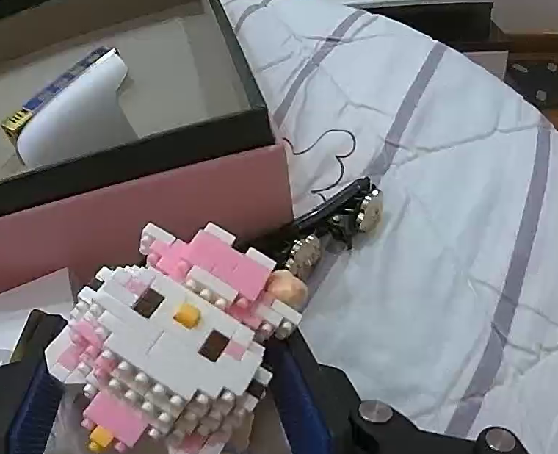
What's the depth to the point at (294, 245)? 15.4 centimetres
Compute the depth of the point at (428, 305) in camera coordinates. 14.6 centimetres
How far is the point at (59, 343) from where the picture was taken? 8.5 centimetres
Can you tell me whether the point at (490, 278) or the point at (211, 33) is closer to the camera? The point at (490, 278)
